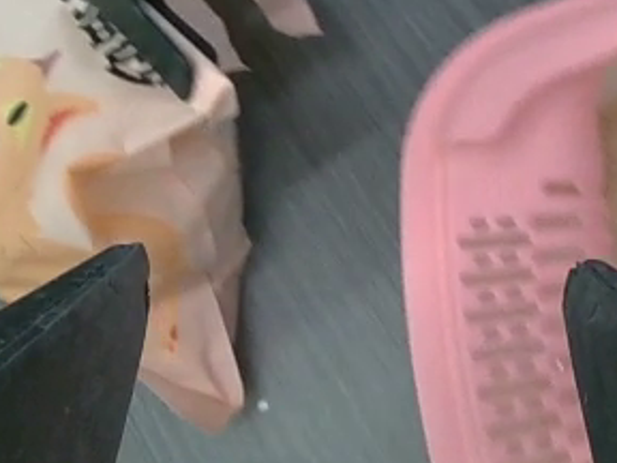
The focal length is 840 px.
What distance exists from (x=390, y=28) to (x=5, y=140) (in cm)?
19.1

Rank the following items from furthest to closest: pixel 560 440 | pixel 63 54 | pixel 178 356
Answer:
pixel 178 356 → pixel 63 54 → pixel 560 440

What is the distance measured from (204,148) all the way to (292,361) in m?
0.119

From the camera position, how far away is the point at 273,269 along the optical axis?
1.381 feet

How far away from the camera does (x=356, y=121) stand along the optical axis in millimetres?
419

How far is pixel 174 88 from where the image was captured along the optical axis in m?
0.311

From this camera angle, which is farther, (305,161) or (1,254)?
(305,161)

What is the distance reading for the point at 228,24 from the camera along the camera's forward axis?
45.0cm

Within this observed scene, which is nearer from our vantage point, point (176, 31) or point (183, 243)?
point (176, 31)

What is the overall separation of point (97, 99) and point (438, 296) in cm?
14.4

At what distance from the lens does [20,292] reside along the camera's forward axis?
359mm

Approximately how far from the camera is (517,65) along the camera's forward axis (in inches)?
11.67

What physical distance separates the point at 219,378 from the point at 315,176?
0.352 feet

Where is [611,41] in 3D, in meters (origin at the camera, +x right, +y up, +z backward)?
(0.104, 0.065, -0.278)

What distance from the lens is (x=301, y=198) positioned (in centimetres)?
42.2

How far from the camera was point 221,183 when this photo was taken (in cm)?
37.0

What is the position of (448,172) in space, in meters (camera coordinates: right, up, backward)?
(0.052, 0.022, -0.304)

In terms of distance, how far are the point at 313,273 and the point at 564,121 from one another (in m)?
0.160

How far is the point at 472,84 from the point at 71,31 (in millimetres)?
160

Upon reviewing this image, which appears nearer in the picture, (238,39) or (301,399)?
(301,399)

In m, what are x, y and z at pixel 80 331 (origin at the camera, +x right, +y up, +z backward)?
(-0.032, -0.014, -0.121)

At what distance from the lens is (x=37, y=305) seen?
0.388ft

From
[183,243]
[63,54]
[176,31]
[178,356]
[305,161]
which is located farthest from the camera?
[305,161]
